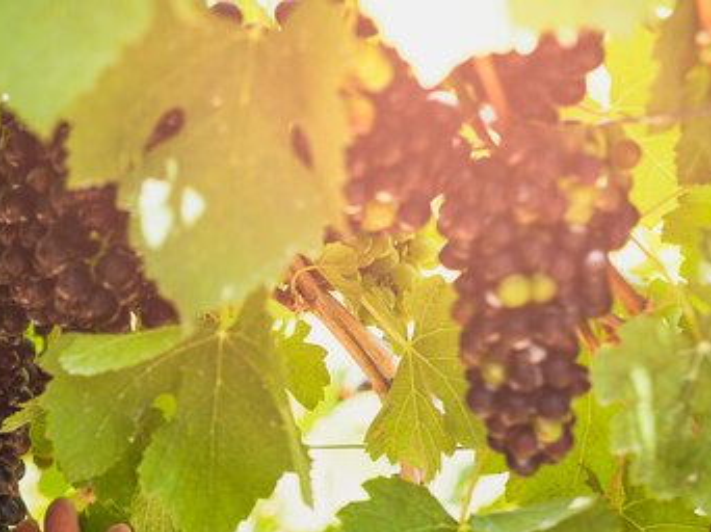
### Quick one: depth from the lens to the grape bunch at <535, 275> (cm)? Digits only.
104.3

